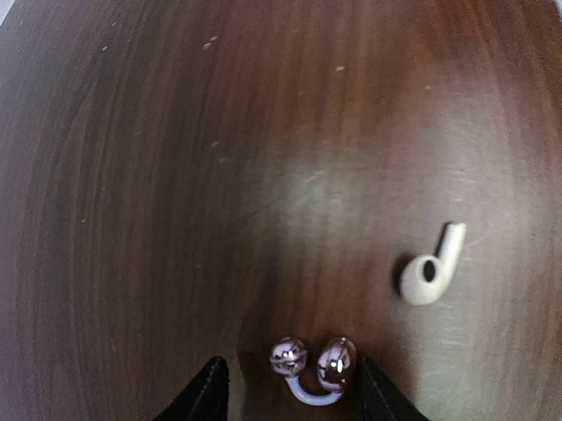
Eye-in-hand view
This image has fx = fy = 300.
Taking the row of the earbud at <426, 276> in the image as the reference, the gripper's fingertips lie below it.
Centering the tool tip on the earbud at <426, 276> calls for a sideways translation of 1.6 in right.
